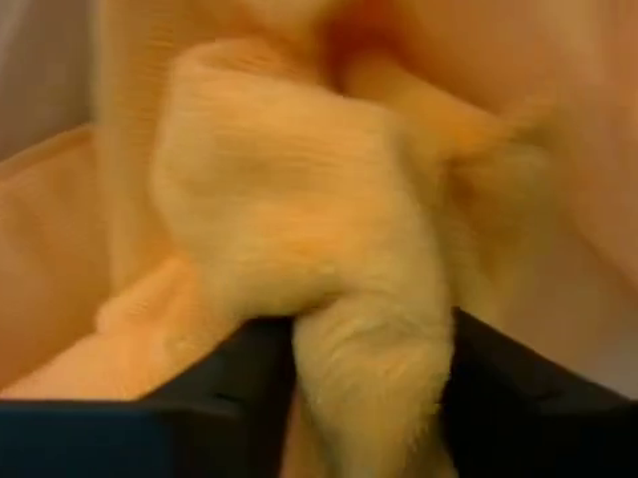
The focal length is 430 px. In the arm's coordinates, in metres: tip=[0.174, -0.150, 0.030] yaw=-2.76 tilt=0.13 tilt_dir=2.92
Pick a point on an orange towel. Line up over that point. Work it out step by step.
Orange towel: pixel (362, 398)
Where the gripper would land: (364, 317)
Error right in the picture ≈ -0.007 m
Error up in the picture ≈ 0.006 m (as if seen from straight overhead; perspective puts the point's pixel below the landing spot)
Picture right, in the arm's axes = (cos(yaw), sin(yaw)) = (cos(-2.76), sin(-2.76)) = (-0.928, -0.372)
Picture up, in the arm's axes = (-sin(yaw), cos(yaw)) = (0.372, -0.928)
Move = error right · picture right + error up · picture up = -0.007 · (-0.928, -0.372) + 0.006 · (0.372, -0.928) = (0.009, -0.003) m
Goal = tip + move = (0.174, -0.150) + (0.009, -0.003) = (0.183, -0.153) m
Distance to move = √(0.009² + (-0.003)²) = 0.009 m
Lined up to begin with (within 0.02 m)? 0.009 < 0.02, so yes
